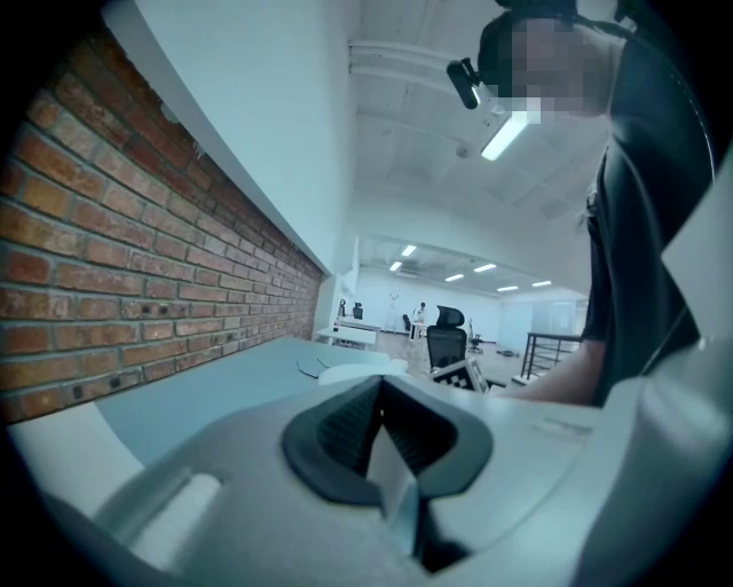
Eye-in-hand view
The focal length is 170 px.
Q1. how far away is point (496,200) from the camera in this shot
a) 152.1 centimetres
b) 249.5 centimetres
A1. b

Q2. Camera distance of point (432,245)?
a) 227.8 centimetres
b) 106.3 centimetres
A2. a

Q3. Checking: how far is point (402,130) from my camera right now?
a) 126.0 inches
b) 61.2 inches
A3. b

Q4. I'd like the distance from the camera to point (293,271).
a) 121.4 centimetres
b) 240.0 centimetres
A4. a

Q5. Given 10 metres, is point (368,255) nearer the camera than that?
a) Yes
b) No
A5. a

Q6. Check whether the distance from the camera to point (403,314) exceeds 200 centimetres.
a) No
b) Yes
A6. b

